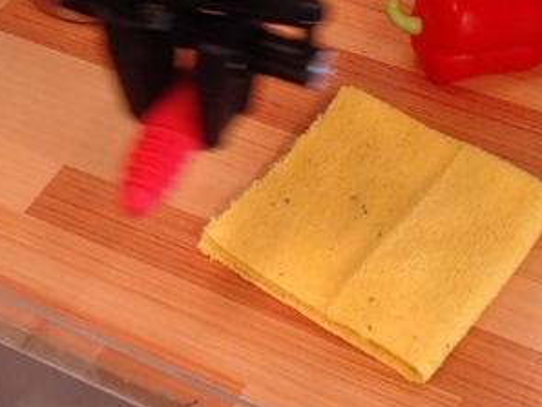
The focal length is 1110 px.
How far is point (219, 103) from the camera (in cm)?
37.6
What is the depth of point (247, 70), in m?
0.373
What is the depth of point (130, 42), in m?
0.377
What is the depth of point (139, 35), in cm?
37.9
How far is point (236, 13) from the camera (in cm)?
36.2
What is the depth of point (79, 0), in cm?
39.1
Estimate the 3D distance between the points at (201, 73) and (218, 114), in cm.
1.8
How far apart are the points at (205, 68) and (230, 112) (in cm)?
2.0
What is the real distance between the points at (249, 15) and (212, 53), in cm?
1.7
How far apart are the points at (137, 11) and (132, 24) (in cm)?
0.6
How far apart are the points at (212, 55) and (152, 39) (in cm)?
3.5
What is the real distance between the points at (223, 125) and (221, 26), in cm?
3.9
